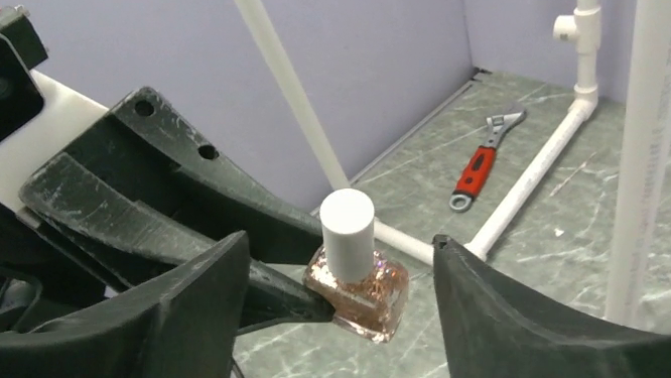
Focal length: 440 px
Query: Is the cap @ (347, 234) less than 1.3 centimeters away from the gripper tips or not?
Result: no
